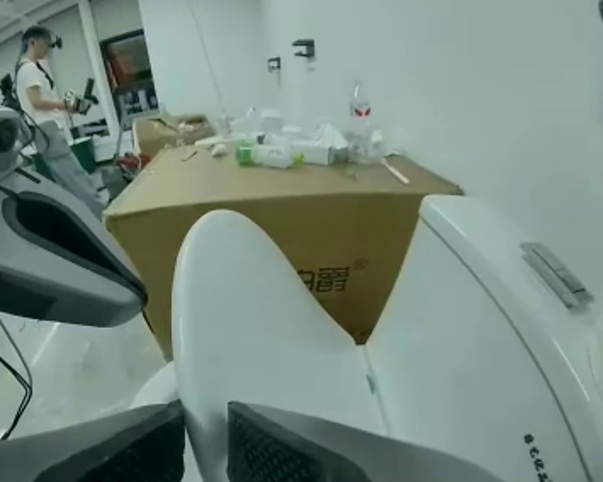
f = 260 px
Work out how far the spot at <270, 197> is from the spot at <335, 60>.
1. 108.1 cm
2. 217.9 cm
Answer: 1
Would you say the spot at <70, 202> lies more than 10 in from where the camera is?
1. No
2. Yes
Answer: 1
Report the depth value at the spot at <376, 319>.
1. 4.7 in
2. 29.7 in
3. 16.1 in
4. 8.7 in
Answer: 2
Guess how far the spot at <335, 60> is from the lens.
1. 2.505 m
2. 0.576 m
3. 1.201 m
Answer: 3
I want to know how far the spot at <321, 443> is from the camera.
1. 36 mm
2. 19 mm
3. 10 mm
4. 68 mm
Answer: 4
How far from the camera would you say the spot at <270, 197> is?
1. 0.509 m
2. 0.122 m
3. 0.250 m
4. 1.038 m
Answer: 1
